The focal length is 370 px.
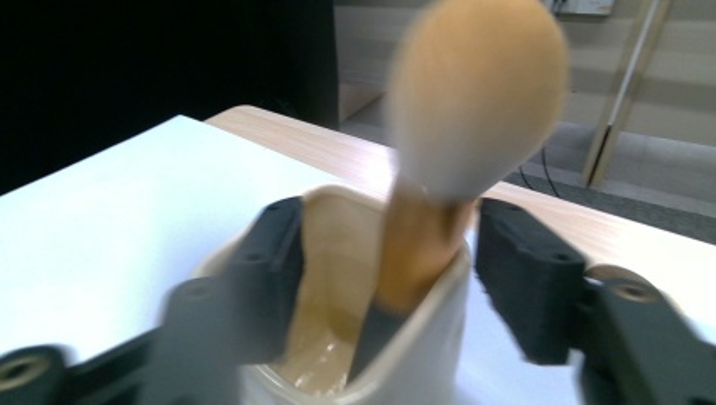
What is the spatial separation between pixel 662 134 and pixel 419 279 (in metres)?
1.377

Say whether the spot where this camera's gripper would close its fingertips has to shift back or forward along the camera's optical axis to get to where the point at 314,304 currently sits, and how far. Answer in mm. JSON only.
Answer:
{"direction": "forward", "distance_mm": 89}

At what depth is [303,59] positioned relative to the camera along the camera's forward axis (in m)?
1.280

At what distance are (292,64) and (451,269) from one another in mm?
1346

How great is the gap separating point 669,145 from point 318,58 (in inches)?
48.53

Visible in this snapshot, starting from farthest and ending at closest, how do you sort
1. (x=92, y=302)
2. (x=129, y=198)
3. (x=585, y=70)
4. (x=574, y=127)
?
(x=574, y=127) → (x=585, y=70) → (x=129, y=198) → (x=92, y=302)

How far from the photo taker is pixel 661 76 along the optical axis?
1033mm

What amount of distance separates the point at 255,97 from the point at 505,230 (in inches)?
59.40

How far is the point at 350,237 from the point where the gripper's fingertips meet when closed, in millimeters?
64

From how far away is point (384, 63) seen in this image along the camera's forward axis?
154.5cm

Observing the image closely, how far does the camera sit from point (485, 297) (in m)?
0.235

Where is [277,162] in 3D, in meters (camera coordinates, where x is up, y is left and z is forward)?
(0.041, 0.085, 0.392)

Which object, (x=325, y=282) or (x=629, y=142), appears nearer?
(x=325, y=282)

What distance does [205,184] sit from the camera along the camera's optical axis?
37.3 centimetres

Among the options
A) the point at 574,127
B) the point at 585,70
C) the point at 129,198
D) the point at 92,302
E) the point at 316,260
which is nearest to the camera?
the point at 316,260

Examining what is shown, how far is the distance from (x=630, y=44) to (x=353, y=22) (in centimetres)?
95.9

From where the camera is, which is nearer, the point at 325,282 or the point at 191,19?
the point at 325,282

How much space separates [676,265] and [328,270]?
0.840 feet

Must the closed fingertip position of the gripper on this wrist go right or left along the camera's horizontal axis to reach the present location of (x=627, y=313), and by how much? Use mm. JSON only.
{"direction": "right", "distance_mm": 40}

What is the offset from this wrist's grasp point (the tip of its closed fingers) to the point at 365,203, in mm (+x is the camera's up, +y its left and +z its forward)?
(6, 5, 44)

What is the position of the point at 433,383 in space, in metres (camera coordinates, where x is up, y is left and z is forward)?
(-0.063, -0.026, 0.126)

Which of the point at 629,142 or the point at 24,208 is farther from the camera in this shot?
the point at 629,142

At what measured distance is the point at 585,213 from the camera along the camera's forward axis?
31.6 cm

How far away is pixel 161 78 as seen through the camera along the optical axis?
3.780 ft

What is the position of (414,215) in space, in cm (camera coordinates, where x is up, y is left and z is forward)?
(-0.4, -1.6, 10.2)

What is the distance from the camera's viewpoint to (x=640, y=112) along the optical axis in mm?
1110

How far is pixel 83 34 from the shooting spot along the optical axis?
3.183 ft
